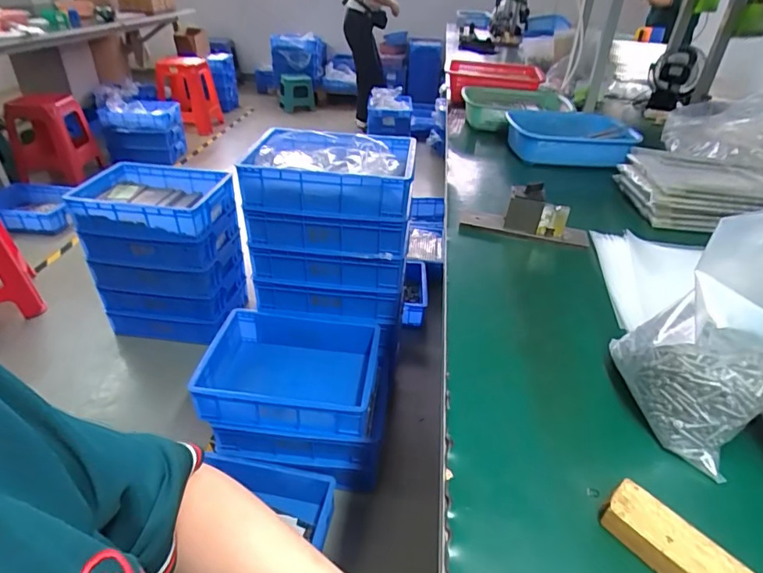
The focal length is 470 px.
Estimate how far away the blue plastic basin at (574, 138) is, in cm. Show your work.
Edge pixels: (507, 135), (642, 141)
Real size ≈ 31.8 cm
Size in the image = √((642 − 507)² + (141 − 135)²) = 135 px
Depth = focal length × real size / size in the image = 470 × 31.8 / 135 = 110.7 cm
